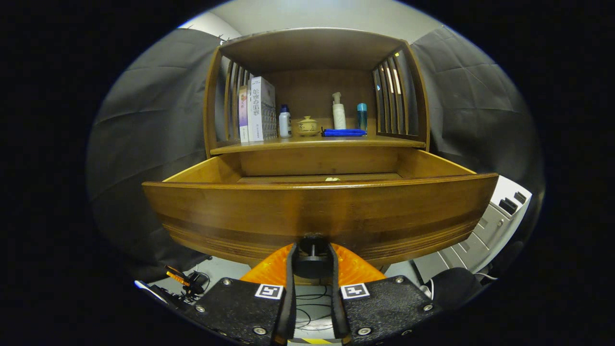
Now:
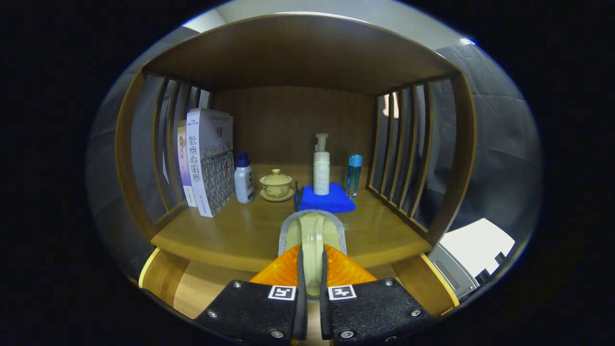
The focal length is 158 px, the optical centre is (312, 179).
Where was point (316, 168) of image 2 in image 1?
[335, 114]
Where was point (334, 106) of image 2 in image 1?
[342, 79]
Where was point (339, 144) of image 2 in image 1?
[351, 104]
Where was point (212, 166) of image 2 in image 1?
[265, 109]
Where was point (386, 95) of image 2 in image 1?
[376, 68]
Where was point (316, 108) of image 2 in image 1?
[330, 81]
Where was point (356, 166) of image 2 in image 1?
[363, 110]
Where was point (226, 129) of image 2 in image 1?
[271, 93]
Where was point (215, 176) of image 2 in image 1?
[266, 117]
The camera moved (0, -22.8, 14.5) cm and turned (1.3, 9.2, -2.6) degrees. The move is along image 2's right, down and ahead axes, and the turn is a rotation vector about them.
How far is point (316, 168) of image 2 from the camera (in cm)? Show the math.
Match in image 1: (335, 114)
Lens distortion: too large to triangulate
Depth by eye ~ 40.3 cm
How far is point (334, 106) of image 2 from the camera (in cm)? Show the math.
Match in image 1: (342, 79)
Lens distortion: too large to triangulate
Depth by eye ~ 42.2 cm
